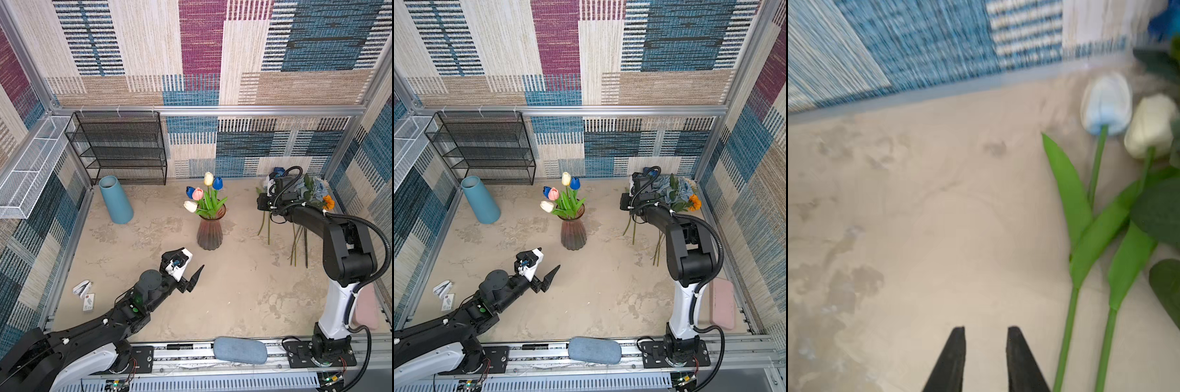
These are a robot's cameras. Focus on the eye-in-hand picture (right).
> Self-check: in my camera frame, up or down to aim at the pale blue tulip at column 1107, row 104?
[A] up [B] down
A
> Calculate the tool-frame translation, excluding approach, that aligns the gripper with the cream tulip at column 1151, row 124.
[A] right by 115 mm, up by 62 mm [B] left by 115 mm, down by 62 mm [C] left by 115 mm, up by 62 mm [D] right by 115 mm, down by 62 mm
A
> Sideways move to line up with the pale blue tulip at column 1107, row 104, please.
[A] left by 91 mm [B] right by 91 mm
B
> if the hand moves 200 mm straight ahead, does it still fall short of the cream tulip at column 1151, row 124
[A] No [B] Yes
A
> depth of the pale blue tulip at column 1107, row 104
[A] 174 mm [B] 114 mm
A
